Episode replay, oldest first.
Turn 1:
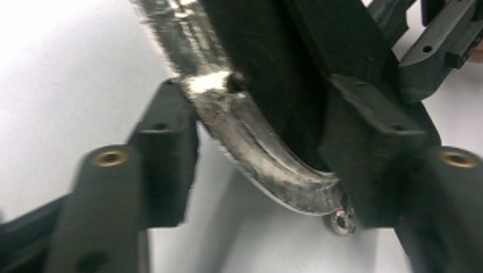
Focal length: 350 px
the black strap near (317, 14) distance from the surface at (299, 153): 4.1 cm
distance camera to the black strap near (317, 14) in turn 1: 10.0 cm
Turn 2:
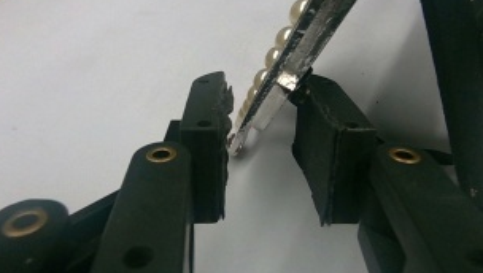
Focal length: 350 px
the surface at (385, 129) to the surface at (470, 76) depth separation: 6.2 cm
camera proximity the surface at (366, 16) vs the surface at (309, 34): the surface at (309, 34)
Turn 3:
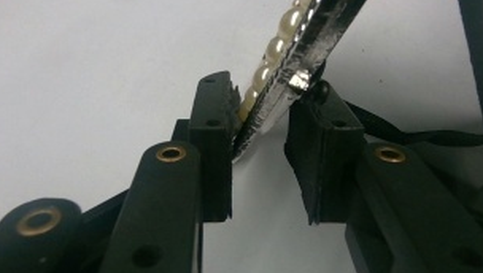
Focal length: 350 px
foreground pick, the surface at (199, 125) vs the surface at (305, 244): the surface at (199, 125)
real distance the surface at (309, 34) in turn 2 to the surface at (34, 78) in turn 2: 21.8 cm
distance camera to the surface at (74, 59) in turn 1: 16.9 cm
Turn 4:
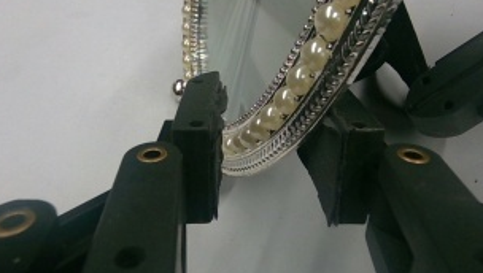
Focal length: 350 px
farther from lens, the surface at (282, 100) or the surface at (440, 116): the surface at (440, 116)
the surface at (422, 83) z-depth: 12.1 cm
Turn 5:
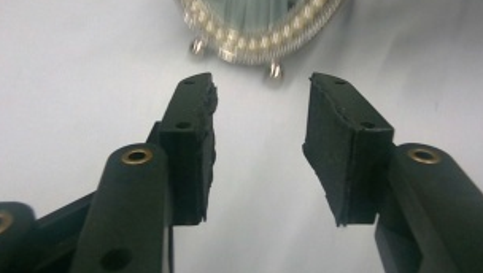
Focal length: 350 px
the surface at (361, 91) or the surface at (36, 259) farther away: the surface at (361, 91)
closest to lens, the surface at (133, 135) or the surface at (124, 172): the surface at (124, 172)
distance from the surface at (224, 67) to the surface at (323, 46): 6.7 cm
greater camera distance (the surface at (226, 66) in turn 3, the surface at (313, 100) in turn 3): the surface at (226, 66) in turn 3
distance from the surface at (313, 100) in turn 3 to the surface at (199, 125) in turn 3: 3.3 cm
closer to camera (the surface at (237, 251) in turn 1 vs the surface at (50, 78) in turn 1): the surface at (237, 251) in turn 1
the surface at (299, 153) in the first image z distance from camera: 10.3 cm
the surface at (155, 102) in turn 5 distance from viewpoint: 20.8 cm
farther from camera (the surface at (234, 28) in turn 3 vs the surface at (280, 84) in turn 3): the surface at (234, 28) in turn 3
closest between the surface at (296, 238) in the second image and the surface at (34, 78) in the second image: the surface at (296, 238) in the second image
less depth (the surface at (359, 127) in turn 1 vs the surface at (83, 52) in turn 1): the surface at (359, 127) in turn 1
